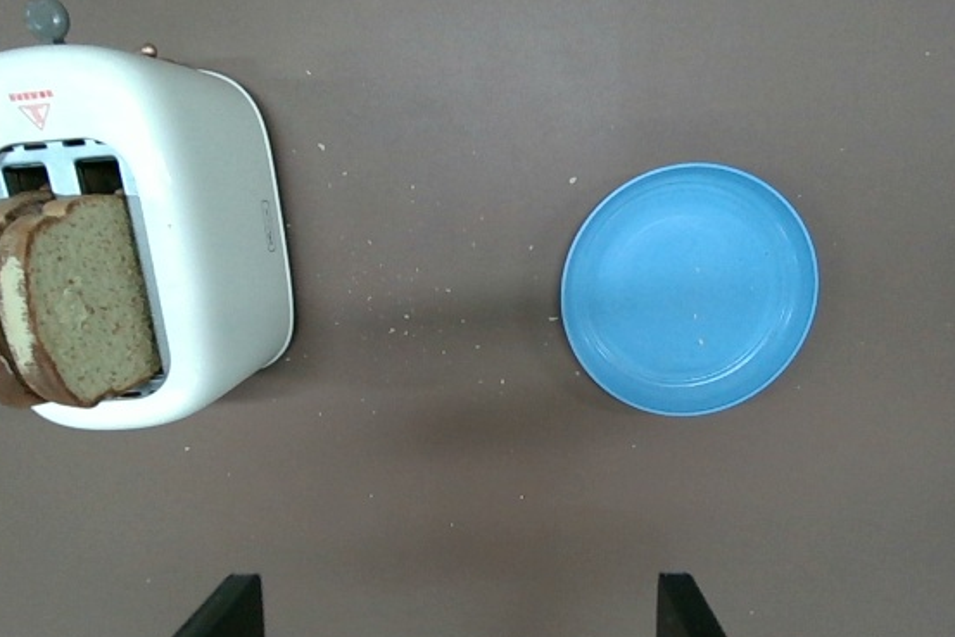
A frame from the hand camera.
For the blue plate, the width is 201mm.
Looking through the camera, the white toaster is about 409mm away.
